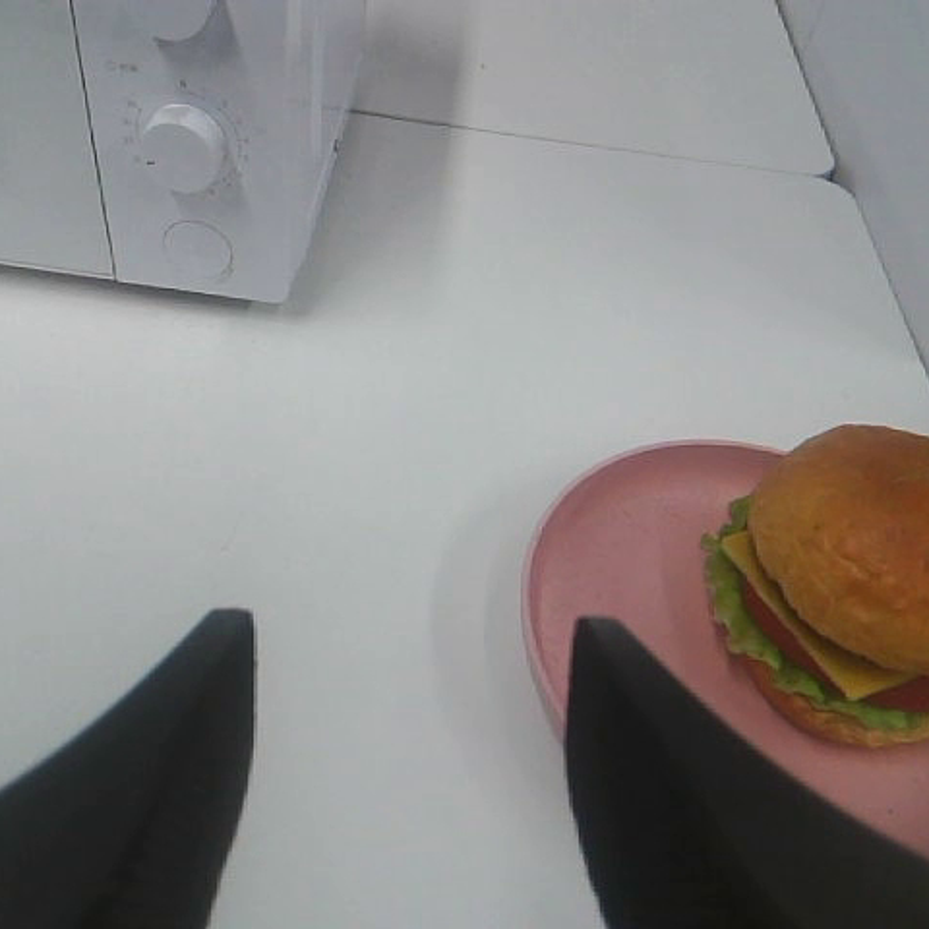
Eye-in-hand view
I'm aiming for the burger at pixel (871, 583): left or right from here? Right.
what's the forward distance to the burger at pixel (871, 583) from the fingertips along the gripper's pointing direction 18.9 cm.
